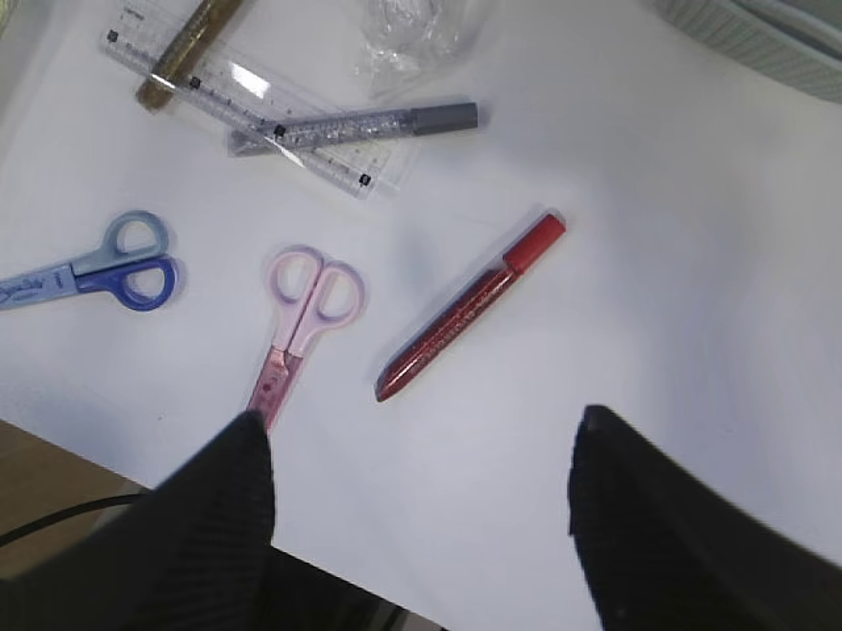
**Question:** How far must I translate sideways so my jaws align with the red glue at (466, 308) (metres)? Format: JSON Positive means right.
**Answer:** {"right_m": 0.028}

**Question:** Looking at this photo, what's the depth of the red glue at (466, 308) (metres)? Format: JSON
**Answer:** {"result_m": 0.326}

